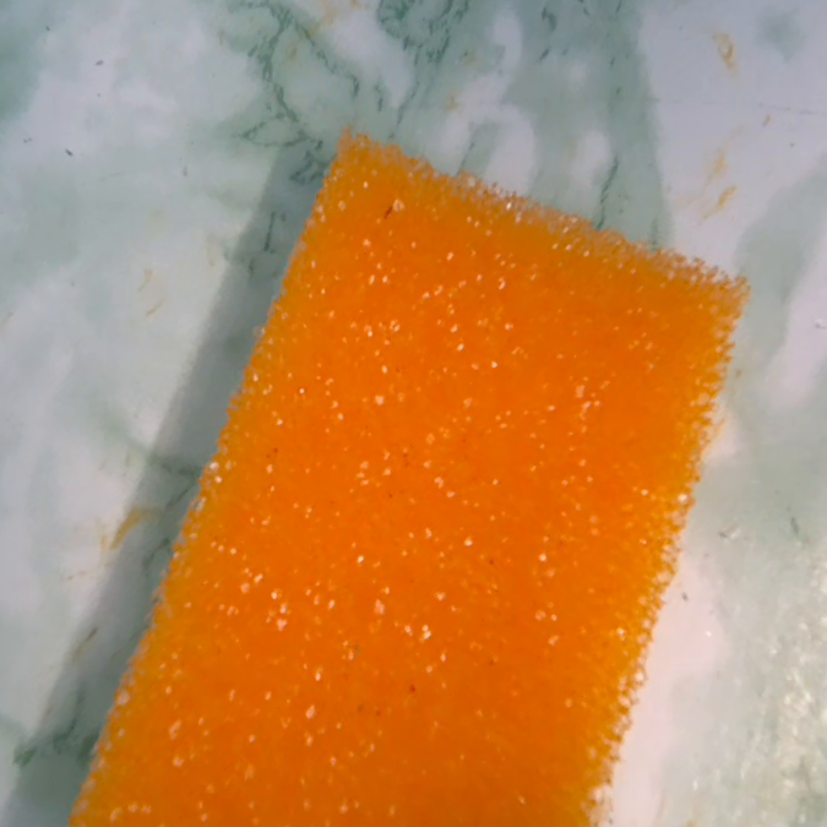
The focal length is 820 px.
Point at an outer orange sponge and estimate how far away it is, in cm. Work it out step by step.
Position in the image: (370, 711)
Opposite edges: (185, 522), (630, 695)
Apparent size = √((630 - 185)² + (695 - 522)²) = 477 px
Real size ≈ 6.7 cm
Distance = focal length × real size / apparent size = 820 × 6.7 / 477 = 11.5 cm
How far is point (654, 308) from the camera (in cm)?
12.8
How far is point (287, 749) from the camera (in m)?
0.11
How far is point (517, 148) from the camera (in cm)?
15.4
